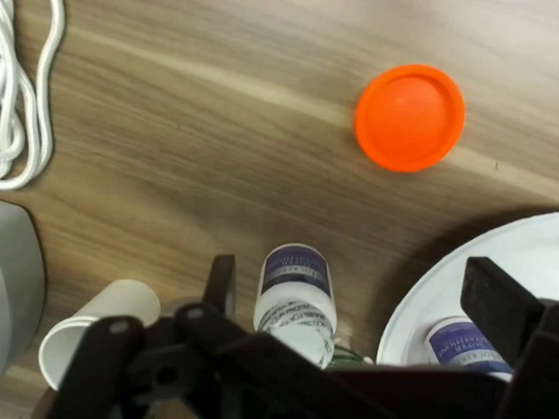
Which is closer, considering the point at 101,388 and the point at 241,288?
the point at 101,388

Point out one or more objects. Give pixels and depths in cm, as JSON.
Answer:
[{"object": "white paper cup", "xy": [114, 305], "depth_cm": 26.3}, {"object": "loose purple-label bottle", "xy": [296, 290], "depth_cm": 22.6}]

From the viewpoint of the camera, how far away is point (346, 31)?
24.3 cm

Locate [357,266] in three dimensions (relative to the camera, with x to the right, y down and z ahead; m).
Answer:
(0.053, 0.039, 0.290)

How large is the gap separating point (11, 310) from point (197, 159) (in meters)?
0.15

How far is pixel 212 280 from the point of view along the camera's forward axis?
0.13m

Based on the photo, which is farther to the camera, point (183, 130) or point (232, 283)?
point (183, 130)

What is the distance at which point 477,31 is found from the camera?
24.0 centimetres

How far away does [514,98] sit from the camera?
25.1 centimetres

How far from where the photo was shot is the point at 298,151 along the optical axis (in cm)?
26.6

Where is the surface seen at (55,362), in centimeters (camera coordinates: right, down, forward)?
(-13.4, 9.2, 25.3)

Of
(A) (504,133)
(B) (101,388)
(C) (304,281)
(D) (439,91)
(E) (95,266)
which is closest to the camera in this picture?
(B) (101,388)

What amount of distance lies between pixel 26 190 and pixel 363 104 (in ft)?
0.74

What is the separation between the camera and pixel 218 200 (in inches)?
10.97

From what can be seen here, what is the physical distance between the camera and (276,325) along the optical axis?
0.21 m

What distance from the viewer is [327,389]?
0.260ft

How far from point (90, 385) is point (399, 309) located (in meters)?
0.22

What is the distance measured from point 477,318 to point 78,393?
12.8cm
